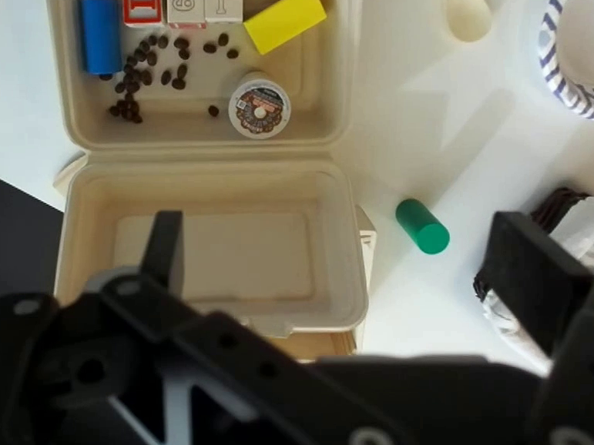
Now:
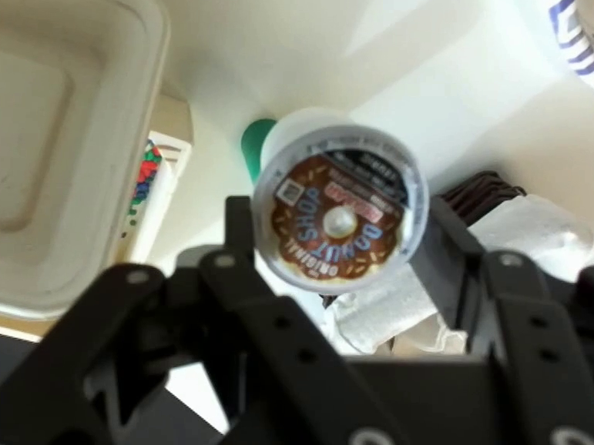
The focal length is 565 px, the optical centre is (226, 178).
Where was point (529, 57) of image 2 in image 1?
[558, 113]
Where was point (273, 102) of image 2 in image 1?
[406, 189]
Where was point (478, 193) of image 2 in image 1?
[556, 204]
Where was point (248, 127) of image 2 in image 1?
[397, 208]
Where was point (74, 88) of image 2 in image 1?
[308, 220]
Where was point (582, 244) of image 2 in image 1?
out of view
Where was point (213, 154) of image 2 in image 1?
[382, 229]
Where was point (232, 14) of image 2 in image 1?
[369, 150]
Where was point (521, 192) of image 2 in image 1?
[583, 196]
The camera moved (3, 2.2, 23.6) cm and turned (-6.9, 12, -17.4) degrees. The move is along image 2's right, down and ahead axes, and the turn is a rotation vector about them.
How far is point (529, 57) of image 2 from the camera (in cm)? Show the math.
Match in image 1: (558, 113)
Lens distortion: small
Corrected for the turn = (558, 113) rotated by (6.9, -12, 17.4) degrees = (432, 131)
Disparity in x = 432 - 529 = -97 px
Pixels from centre = 432 - 226 = 206 px
Depth = (focal length * move right - pixels from centre * move ahead) / disparity = (565 * 3 - 206 * 23.6) / (-97) = (1695 - 4861.6) / (-97) = -3166.6 / (-97) = 32.6 cm
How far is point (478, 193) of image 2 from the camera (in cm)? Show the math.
Match in image 1: (556, 204)
Lens distortion: small
Corrected for the turn = (556, 204) rotated by (6.9, -12, 17.4) degrees = (402, 209)
Disparity in x = 402 - 478 = -76 px
Pixels from centre = 402 - 226 = 176 px
Depth = (focal length * move right - pixels from centre * move ahead) / disparity = (565 * 3 - 176 * 23.6) / (-76) = (1695 - 4153.6) / (-76) = -2458.6 / (-76) = 32.4 cm
